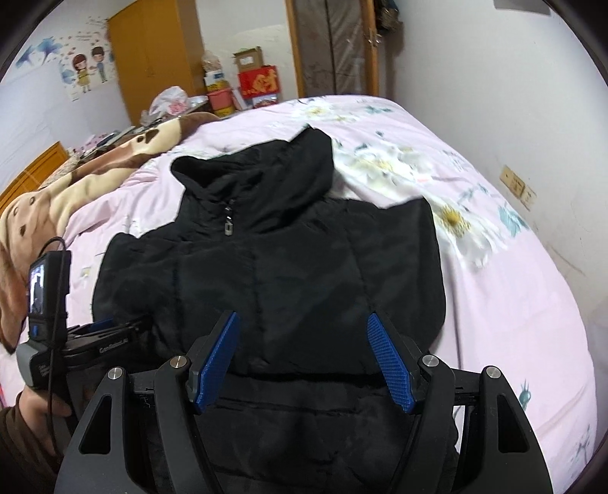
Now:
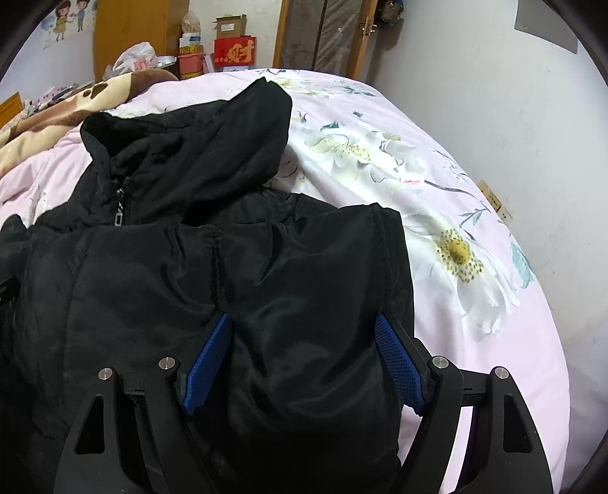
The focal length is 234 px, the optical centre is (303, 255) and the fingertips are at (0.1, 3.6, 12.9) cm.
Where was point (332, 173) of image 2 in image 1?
[367, 183]
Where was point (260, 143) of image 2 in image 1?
[317, 171]
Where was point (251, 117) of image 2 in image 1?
[309, 154]
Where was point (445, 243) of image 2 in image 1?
[444, 215]
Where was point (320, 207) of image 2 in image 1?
[366, 206]
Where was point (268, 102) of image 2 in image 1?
[317, 143]
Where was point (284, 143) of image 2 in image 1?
[332, 169]
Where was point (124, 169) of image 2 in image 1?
[219, 196]
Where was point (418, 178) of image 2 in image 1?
[426, 176]
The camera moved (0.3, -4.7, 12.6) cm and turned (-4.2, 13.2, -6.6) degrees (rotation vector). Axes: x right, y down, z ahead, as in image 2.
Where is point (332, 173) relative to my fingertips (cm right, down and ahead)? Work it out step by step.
Same point in image 1: (367, 183)
Lens distortion: too large to triangulate
Depth by eye ≈ 26.4 cm
Right of the camera ≈ 3.5 cm
Down from the camera ≈ -9.7 cm
Offset = (right, down, depth) - fingertips = (3.5, -9.7, 26.4) - (0.1, 3.6, 12.9) = (3.4, -13.3, 13.5) cm
Would closing now pinch that exact spot? no
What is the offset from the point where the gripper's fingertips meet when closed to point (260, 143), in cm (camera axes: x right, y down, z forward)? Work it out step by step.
Same point in image 1: (317, 171)
Lens distortion: too large to triangulate
Depth by eye ≈ 19.5 cm
Right of the camera ≈ -3.9 cm
Down from the camera ≈ -10.3 cm
Offset = (right, down, depth) - fingertips = (-3.9, -10.3, 19.5) - (0.1, 3.6, 12.9) = (-4.0, -13.9, 6.6) cm
Would closing now pinch that exact spot? no
